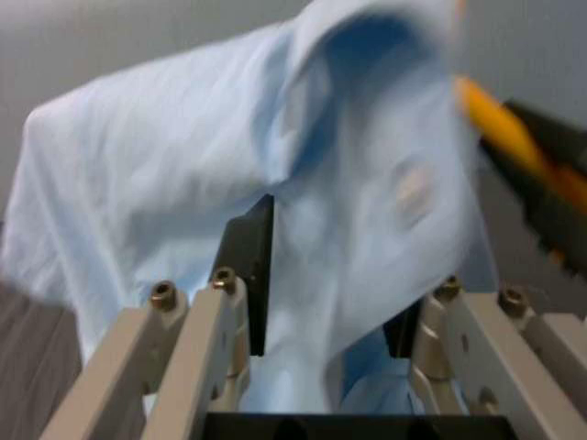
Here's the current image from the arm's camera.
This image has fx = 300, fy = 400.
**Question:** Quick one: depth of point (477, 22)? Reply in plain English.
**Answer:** The distance from the camera to point (477, 22) is 0.505 meters.

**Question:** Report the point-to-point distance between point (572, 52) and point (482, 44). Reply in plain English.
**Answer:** The vector from point (572, 52) to point (482, 44) has a length of 0.145 meters.

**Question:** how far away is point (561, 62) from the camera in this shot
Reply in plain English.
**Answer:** In camera coordinates, point (561, 62) has a depth of 0.517 meters.

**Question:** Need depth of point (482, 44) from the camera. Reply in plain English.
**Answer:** From where the picture was taken, point (482, 44) is about 0.522 meters away.

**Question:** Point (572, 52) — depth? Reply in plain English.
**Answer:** Point (572, 52) has a depth from the camera of 0.507 meters.

